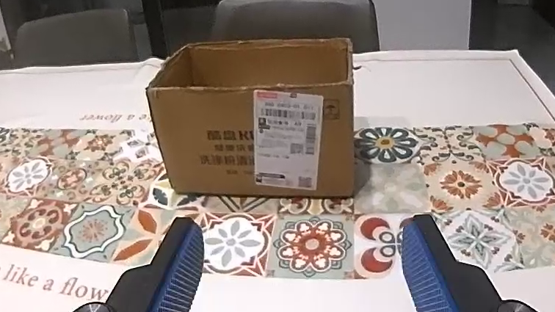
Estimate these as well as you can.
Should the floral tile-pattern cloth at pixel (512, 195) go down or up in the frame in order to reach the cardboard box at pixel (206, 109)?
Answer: Up.
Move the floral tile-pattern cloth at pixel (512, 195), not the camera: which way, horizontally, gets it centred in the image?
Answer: Left.
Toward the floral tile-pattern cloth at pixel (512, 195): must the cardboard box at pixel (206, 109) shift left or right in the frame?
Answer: Right.
